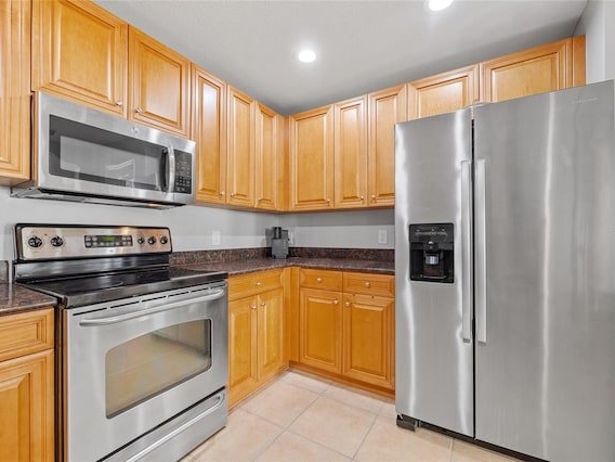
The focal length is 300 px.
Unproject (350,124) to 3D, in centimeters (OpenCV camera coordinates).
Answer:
(37, -91, 258)

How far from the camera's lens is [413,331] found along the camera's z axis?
1.78 meters

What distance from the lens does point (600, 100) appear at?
1339mm

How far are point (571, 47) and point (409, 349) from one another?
207 centimetres

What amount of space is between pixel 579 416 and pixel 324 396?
4.67 feet

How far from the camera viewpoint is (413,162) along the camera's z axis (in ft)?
5.84

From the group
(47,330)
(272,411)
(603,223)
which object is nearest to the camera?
(47,330)

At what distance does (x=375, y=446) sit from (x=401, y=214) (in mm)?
1321

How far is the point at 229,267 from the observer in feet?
7.20

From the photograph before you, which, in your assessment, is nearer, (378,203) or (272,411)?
(272,411)

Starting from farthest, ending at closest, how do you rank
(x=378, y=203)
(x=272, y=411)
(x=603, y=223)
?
(x=378, y=203)
(x=272, y=411)
(x=603, y=223)

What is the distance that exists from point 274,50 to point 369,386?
2480 millimetres

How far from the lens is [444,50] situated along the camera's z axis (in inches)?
81.6

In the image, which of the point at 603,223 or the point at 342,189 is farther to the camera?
the point at 342,189

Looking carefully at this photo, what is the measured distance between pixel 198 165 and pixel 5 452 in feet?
5.36

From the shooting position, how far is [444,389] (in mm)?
1687

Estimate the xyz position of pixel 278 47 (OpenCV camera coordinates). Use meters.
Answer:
(-0.19, -1.24, 2.05)

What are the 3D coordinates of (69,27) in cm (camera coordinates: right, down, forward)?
(-115, -99, 147)

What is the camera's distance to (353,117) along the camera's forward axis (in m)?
2.57

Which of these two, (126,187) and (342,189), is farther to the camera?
(342,189)

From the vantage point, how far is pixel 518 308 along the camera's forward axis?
4.92 feet

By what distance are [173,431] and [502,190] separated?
80.9 inches

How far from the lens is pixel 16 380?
1057 millimetres
